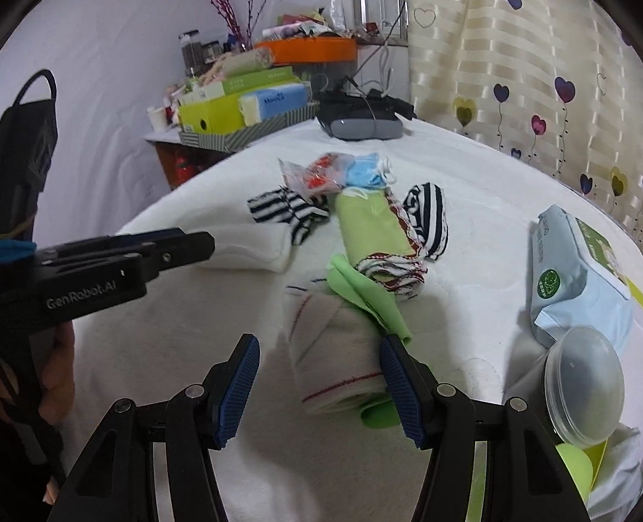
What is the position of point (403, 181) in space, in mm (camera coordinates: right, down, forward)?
(98, -96, 291)

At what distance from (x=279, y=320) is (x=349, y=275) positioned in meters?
0.062

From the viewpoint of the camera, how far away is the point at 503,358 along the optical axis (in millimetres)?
137

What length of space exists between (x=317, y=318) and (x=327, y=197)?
0.133 meters

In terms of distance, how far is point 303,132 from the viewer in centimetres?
43.6

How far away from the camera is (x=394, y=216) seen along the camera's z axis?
180 millimetres

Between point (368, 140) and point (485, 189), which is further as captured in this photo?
point (368, 140)

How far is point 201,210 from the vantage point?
27.5 centimetres

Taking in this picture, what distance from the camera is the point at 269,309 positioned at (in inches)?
7.01

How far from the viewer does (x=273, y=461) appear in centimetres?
10.8

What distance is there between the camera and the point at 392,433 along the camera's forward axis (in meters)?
0.116

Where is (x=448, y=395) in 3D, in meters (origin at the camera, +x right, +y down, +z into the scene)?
(0.042, 0.044, 0.070)

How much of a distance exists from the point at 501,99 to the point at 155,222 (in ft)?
2.308

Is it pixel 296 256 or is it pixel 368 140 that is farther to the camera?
pixel 368 140

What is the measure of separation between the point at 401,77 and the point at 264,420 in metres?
0.812

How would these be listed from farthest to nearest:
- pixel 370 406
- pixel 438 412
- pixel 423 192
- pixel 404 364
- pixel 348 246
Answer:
pixel 423 192
pixel 348 246
pixel 370 406
pixel 404 364
pixel 438 412

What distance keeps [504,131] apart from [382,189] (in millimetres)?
504

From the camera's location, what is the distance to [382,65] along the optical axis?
1.957 feet

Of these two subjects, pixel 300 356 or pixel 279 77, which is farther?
pixel 279 77

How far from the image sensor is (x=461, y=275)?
0.621 ft

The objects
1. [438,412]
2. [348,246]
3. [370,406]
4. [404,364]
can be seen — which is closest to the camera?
[438,412]

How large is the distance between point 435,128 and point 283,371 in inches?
19.93

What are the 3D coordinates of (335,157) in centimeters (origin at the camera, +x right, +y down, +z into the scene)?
(1.2, -9.3, 22.0)
